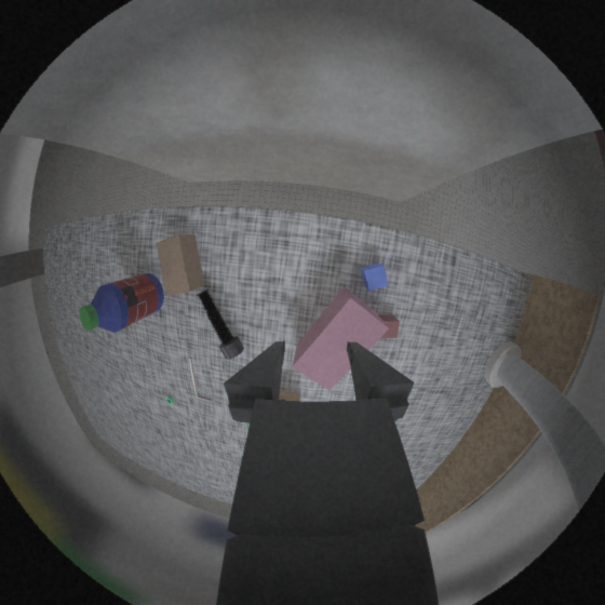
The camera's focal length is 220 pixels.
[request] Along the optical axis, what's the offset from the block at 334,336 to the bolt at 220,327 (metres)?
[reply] Roughly 0.051 metres.
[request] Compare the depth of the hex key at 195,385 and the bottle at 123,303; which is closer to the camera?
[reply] Looks like the bottle.
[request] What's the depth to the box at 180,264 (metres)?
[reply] That's 0.228 metres.
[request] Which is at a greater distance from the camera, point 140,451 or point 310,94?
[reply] Point 140,451 is the farther one.
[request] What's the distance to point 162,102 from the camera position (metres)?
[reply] Estimated at 0.255 metres.
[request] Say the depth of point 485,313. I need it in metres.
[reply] 0.254 metres from the camera.
